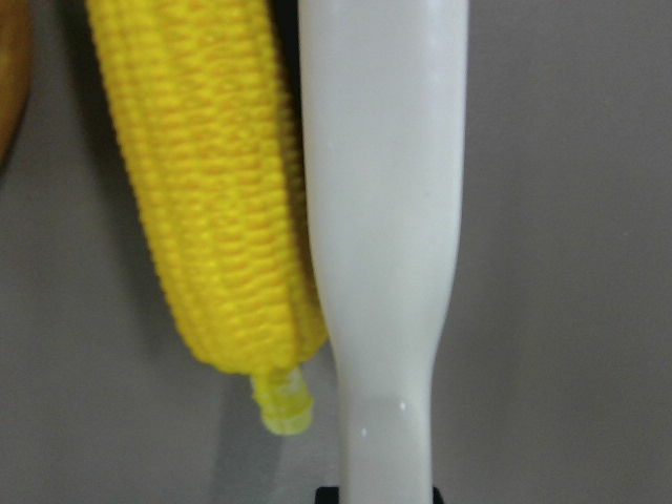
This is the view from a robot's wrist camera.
From the camera's viewpoint, is point (450, 333) closer in than point (181, 313)?

no

